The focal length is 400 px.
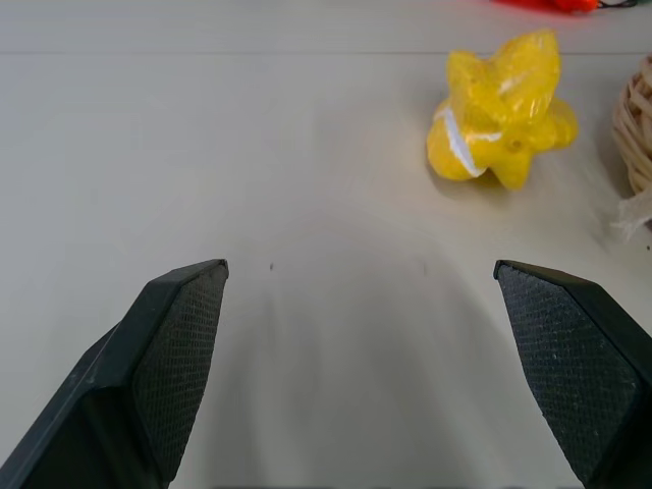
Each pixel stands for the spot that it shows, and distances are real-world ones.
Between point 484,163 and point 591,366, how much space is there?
0.125 metres

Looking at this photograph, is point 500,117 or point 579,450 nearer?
point 579,450

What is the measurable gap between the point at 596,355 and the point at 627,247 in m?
0.154

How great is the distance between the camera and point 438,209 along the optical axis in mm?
194

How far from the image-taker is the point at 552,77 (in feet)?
0.529

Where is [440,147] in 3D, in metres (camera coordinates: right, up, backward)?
(0.053, 0.046, -0.187)

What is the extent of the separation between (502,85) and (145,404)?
0.573 ft

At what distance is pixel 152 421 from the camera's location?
6.3 centimetres

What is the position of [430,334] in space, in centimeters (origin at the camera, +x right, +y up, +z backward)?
(3.7, -3.2, -14.3)

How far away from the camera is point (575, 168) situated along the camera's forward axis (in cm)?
21.8

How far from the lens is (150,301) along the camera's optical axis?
0.072m

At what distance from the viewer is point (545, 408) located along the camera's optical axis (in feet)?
0.265

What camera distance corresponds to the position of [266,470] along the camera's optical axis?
0.363ft

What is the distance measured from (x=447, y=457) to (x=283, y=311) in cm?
7.0

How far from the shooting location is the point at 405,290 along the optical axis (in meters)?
0.157

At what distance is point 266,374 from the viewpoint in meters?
0.129

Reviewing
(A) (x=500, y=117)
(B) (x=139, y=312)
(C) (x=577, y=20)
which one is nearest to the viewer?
(B) (x=139, y=312)

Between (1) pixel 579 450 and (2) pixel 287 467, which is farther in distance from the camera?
(2) pixel 287 467

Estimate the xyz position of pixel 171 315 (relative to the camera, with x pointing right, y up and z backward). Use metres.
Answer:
(-0.027, -0.012, -0.070)

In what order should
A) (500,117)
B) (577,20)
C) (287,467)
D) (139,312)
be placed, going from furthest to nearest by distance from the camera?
(577,20) → (500,117) → (287,467) → (139,312)

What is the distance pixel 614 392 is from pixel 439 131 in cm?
14.8

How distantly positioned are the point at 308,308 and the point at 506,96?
0.119m

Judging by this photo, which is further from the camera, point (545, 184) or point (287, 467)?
point (545, 184)
